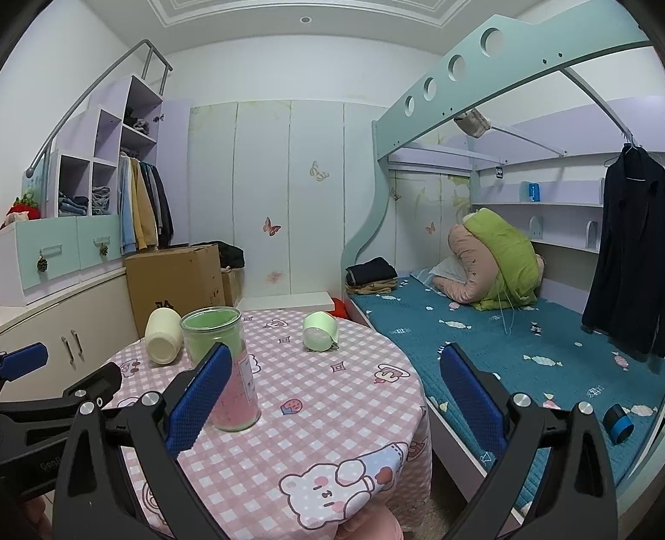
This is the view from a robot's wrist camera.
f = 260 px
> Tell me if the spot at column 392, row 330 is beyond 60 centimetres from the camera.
yes
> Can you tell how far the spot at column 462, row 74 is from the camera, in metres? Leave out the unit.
0.70
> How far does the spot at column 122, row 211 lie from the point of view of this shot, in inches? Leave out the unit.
42
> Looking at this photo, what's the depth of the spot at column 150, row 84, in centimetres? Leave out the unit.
127
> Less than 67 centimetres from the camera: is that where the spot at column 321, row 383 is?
yes
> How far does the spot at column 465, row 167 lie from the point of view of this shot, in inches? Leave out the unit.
75
